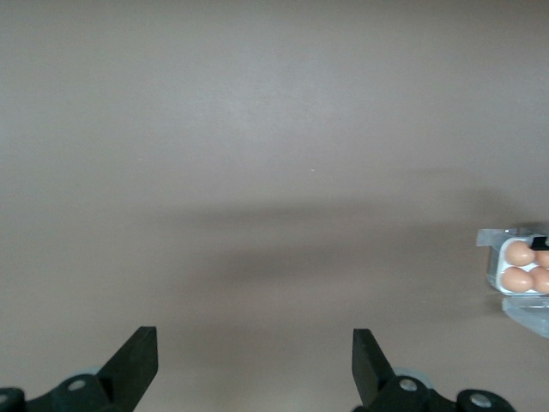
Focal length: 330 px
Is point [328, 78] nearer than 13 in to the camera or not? no
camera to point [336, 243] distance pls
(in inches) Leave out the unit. 22.0
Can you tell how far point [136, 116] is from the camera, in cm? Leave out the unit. 50.9
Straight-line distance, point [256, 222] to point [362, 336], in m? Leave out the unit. 0.416
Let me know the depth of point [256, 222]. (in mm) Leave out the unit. 548
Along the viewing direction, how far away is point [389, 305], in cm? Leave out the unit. 58.4
